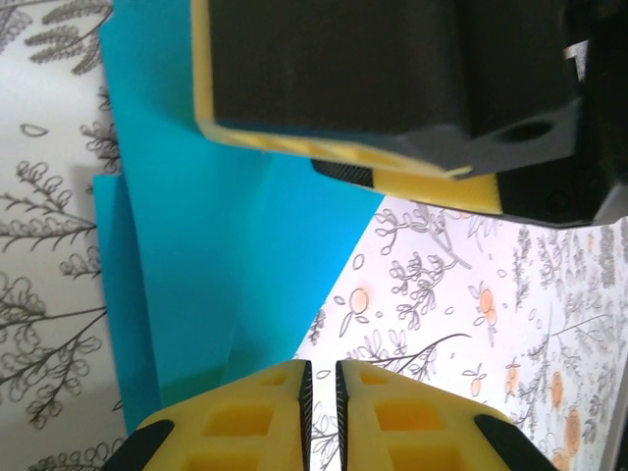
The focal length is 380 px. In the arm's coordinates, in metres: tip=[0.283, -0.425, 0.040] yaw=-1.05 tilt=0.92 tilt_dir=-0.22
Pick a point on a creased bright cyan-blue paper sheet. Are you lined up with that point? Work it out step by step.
Creased bright cyan-blue paper sheet: pixel (128, 313)
Going straight down, the gripper lands at: (275, 366)
Gap right in the image: about -0.040 m
Gap up in the image: about 0.016 m
Image right, in the arm's axes = (cos(yaw), sin(yaw)) = (cos(-1.05), sin(-1.05)) = (0.498, -0.867)
Image up, in the arm's axes = (-sin(yaw), cos(yaw)) = (0.867, 0.498)
Move = gap right * image right + gap up * image up = -0.040 * (0.498, -0.867) + 0.016 * (0.867, 0.498) = (-0.006, 0.043) m
New position = tip + move = (0.283, -0.425) + (-0.006, 0.043) = (0.277, -0.382) m
Distance to move = sqrt((-0.006)^2 + 0.043^2) = 0.043 m
Lined up (within 0.02 m)? 0.043 >= 0.02, so no
